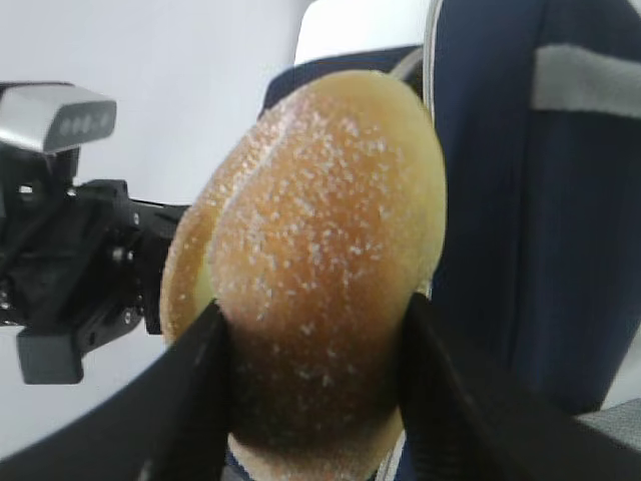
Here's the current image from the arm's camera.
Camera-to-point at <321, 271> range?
~9.4 cm
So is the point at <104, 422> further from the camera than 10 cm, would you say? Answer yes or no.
No
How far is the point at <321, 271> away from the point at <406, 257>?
~1.9 cm
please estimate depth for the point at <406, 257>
~10.1 cm
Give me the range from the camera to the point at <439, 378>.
~8.3 cm
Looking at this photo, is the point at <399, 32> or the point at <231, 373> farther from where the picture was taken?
The point at <399, 32>
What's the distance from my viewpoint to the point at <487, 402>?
~7.3 cm
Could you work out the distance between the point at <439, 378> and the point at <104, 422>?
~5.2 cm
